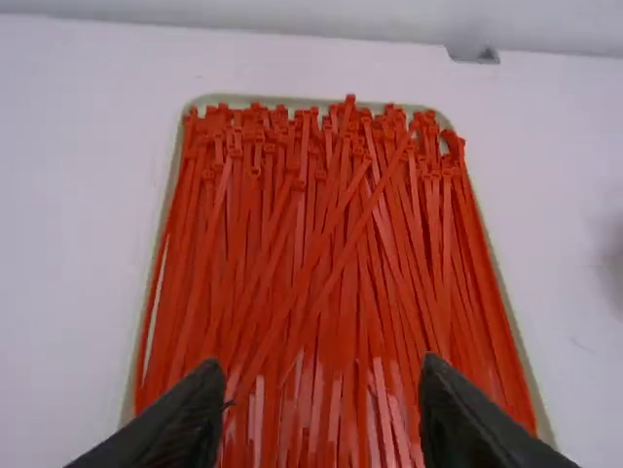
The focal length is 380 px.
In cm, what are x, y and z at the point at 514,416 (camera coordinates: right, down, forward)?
(12.5, 11.5, 24.1)

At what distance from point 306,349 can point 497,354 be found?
13.2cm

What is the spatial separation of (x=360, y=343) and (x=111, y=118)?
11.70 inches

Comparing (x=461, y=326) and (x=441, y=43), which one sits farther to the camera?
(x=441, y=43)

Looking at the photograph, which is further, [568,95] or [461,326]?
[568,95]

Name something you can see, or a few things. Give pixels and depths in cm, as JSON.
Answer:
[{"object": "tray", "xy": [155, 248], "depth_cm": 27.2}]

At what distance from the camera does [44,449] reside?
209 millimetres

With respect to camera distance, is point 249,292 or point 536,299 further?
point 536,299

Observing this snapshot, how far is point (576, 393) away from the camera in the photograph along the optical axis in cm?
26.3

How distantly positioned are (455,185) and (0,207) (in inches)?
14.26

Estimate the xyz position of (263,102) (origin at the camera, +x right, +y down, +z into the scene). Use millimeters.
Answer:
(-55, -132, 370)

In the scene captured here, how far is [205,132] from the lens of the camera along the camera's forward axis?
337 millimetres

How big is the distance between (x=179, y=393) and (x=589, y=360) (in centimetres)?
31.0

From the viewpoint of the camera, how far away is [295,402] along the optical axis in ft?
0.753

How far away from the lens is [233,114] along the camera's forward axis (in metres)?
0.359

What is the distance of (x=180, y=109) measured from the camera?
0.354 m

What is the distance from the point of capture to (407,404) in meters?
0.233

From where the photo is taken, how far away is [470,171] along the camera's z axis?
36.3cm
